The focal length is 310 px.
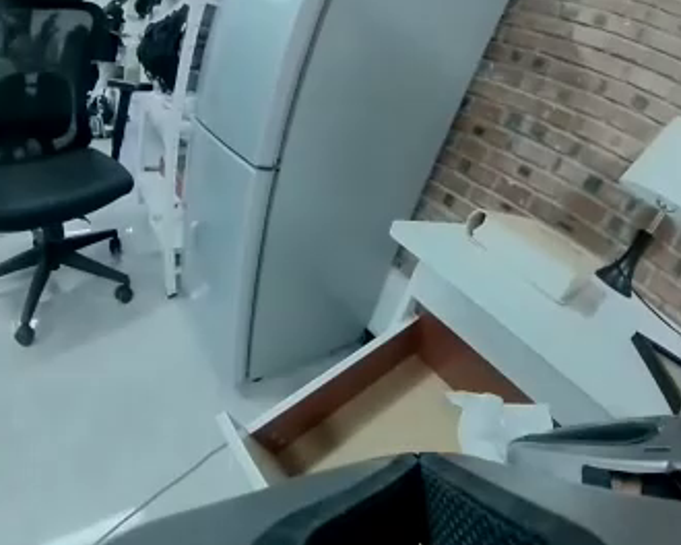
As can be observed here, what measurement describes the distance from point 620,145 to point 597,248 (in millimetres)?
266

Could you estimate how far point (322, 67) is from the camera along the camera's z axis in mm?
543

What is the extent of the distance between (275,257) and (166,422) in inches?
21.56

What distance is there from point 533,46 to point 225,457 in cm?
138.5

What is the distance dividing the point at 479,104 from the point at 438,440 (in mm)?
910

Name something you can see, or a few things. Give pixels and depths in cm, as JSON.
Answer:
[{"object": "tall grey cabinet", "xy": [345, 75], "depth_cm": 57.7}]

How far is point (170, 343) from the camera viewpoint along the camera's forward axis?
1.01 meters

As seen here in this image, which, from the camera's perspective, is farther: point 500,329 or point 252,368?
point 252,368

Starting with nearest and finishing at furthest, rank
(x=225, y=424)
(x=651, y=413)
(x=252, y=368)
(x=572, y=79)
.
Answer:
1. (x=651, y=413)
2. (x=225, y=424)
3. (x=572, y=79)
4. (x=252, y=368)

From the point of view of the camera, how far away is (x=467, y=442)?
167 mm

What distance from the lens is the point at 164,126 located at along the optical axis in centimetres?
99.1

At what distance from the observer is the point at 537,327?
0.25 meters

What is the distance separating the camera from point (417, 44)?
0.61 meters

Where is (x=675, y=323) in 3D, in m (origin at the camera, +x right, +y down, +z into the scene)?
(0.770, 0.099, 0.460)

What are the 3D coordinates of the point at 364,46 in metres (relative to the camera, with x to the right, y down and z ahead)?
(0.029, -0.447, 0.557)

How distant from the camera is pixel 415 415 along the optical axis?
1.384 feet

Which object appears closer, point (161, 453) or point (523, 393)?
point (523, 393)

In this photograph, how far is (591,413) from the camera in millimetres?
226
